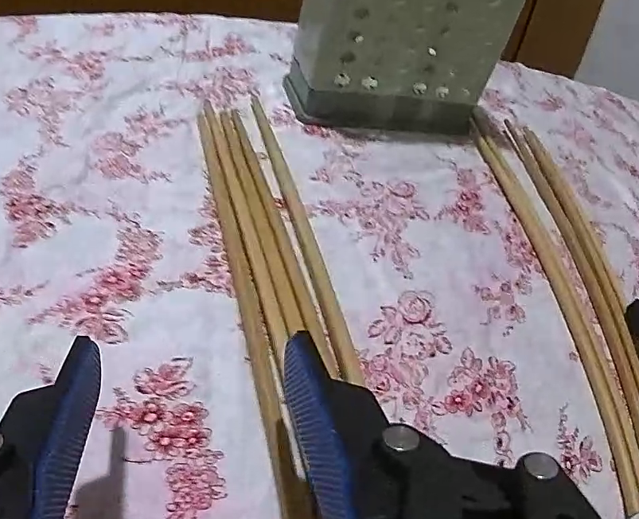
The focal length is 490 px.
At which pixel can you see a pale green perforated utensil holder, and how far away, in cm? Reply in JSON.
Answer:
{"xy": [411, 13], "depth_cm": 24.7}

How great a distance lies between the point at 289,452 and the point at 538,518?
0.107 meters

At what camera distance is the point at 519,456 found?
180 mm

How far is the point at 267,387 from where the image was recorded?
172 millimetres

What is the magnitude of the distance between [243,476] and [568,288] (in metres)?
0.199

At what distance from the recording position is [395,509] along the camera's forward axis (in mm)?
72

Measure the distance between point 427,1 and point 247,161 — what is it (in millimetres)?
137

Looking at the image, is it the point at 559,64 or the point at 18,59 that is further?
the point at 559,64

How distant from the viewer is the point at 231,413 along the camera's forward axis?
0.535 feet

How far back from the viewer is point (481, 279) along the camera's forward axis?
24.0cm

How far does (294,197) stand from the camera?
0.237 metres

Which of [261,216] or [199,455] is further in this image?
[261,216]

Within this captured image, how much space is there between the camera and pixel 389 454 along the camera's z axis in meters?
0.081

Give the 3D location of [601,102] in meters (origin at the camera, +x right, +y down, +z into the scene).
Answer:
(0.351, -0.171, 0.497)

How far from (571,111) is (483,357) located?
0.351 m

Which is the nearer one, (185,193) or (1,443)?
(1,443)

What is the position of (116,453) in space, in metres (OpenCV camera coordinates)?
(-0.062, 0.065, 0.141)

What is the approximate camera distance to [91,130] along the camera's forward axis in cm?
23.9
